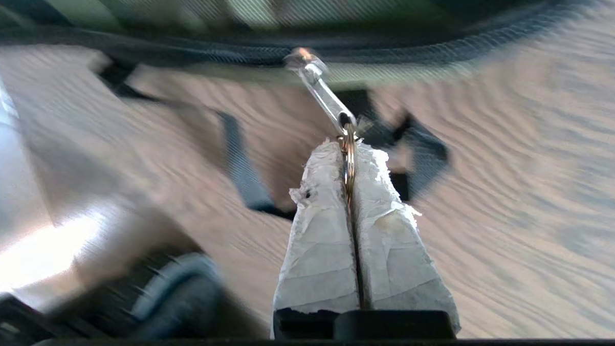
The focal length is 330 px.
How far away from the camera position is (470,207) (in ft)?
0.830

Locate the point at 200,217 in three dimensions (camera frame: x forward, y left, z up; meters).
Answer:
(0.428, 0.137, -0.057)

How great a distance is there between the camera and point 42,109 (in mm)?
507

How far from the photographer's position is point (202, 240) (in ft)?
1.467

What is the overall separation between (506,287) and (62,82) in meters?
0.572

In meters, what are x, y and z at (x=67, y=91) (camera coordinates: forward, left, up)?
(0.455, 0.327, 0.110)

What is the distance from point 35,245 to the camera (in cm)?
76.4

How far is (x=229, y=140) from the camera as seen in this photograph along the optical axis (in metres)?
0.347

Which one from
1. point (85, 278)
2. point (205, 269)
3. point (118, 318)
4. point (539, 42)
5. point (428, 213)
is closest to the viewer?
point (539, 42)

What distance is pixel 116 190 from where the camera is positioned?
0.501 metres

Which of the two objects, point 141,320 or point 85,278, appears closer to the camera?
point 141,320

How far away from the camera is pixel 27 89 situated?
0.503 m

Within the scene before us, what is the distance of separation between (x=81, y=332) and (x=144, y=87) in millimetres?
260

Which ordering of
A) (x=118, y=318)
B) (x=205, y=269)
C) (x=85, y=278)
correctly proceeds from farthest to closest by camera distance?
1. (x=85, y=278)
2. (x=205, y=269)
3. (x=118, y=318)

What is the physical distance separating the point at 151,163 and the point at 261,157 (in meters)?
0.181

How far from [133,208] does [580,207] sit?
0.528 metres

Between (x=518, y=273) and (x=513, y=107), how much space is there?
134 mm

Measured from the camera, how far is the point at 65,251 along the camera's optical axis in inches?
27.48

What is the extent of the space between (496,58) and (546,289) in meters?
0.183

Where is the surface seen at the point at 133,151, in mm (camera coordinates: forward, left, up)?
(439, 228, 28)

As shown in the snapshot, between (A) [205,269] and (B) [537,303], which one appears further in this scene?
(A) [205,269]

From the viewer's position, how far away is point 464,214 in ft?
0.845

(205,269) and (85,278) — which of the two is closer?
(205,269)
